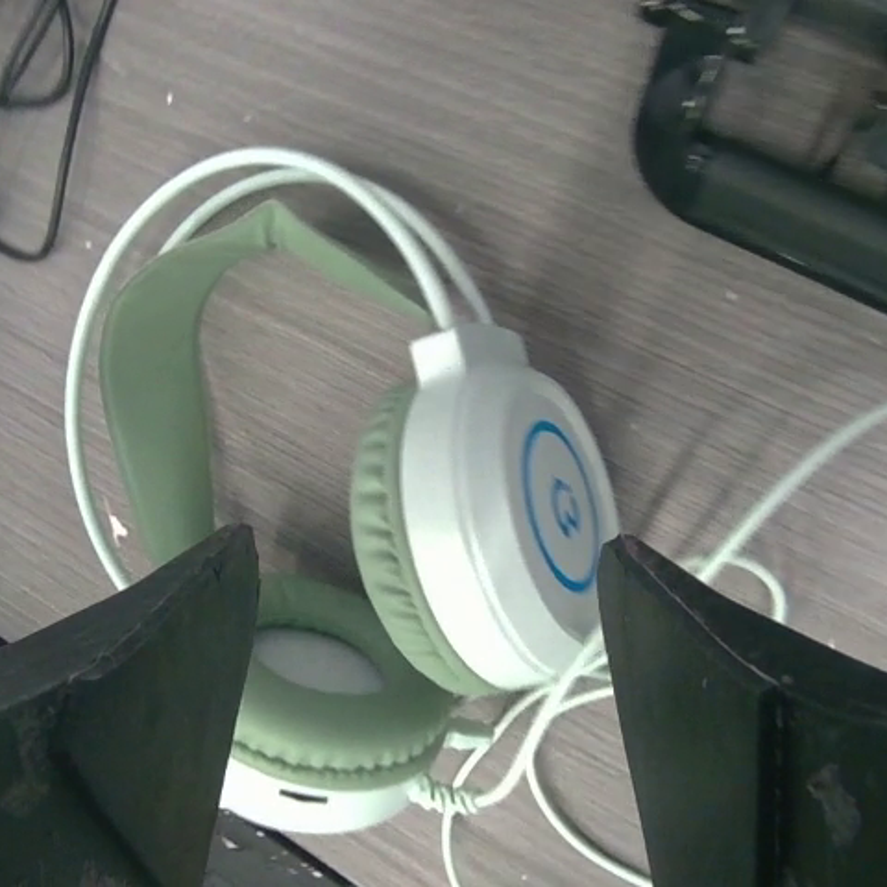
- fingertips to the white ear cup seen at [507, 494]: 60mm
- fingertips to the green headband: 193mm
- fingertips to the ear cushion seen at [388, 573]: 63mm
